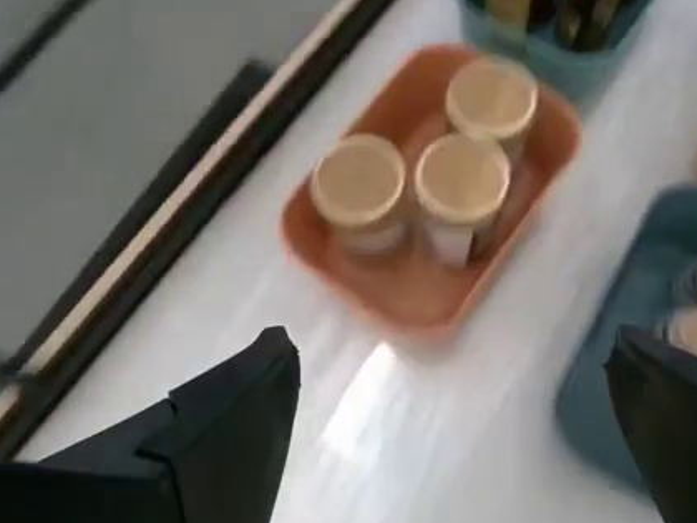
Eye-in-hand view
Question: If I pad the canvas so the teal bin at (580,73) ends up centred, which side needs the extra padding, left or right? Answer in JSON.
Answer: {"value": "right"}

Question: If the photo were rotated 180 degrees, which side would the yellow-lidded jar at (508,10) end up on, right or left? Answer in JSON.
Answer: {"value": "left"}

